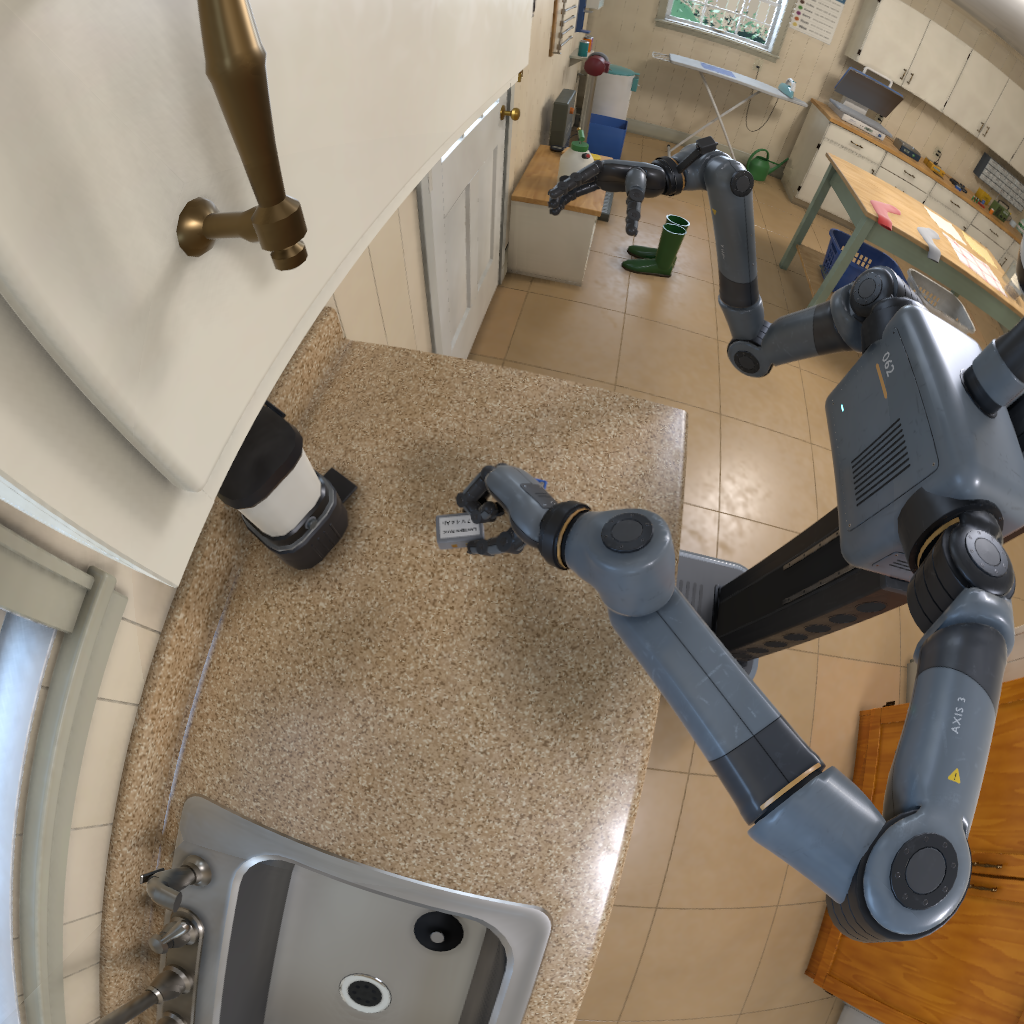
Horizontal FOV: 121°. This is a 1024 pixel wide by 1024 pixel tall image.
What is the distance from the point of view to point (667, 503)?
704 millimetres

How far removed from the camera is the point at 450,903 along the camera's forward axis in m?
0.458

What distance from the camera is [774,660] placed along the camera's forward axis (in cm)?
150.3

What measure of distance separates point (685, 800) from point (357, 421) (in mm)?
1449

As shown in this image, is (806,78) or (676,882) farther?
(806,78)

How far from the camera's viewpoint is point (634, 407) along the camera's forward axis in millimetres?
775

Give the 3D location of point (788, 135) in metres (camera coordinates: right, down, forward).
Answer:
(2.369, -3.225, 2.798)

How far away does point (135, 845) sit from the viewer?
400 mm

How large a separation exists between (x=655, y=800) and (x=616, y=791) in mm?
1003

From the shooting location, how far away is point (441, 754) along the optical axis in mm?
543

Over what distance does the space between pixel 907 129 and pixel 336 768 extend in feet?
17.481

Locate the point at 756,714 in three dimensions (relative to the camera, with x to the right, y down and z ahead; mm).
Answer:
(183, 151, 310)

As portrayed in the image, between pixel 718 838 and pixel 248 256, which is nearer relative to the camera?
pixel 248 256

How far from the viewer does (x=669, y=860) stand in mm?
1214

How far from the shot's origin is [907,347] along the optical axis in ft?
1.381

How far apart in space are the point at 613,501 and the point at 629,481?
44 millimetres

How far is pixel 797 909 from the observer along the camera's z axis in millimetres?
1103

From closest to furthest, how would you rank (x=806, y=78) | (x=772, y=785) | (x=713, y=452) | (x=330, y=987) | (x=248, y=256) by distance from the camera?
(x=248, y=256) → (x=772, y=785) → (x=330, y=987) → (x=713, y=452) → (x=806, y=78)

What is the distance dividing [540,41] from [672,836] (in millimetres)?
3158

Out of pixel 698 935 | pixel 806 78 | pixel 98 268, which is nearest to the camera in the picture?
pixel 98 268

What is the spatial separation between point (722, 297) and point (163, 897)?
1.175 meters

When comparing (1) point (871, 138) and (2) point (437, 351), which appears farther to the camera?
(1) point (871, 138)

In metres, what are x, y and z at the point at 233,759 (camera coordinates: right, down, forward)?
(-0.369, 0.328, 0.513)
